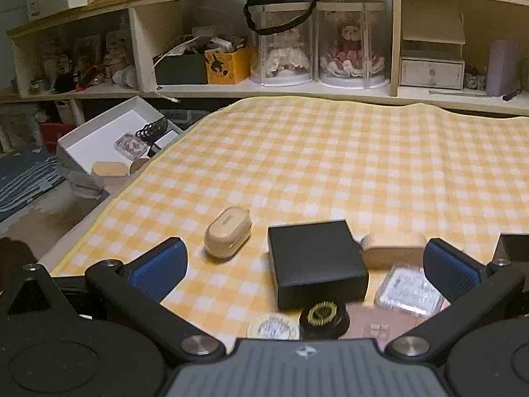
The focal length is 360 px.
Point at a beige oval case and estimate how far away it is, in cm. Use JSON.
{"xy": [228, 232], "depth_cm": 42.3}
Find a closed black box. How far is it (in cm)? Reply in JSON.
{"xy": [316, 262], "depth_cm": 37.7}
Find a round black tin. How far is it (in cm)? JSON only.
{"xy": [323, 317], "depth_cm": 32.6}
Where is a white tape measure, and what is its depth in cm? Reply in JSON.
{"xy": [273, 326], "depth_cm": 32.8}
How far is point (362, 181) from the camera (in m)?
0.57
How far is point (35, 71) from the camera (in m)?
1.10
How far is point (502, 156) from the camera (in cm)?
61.7
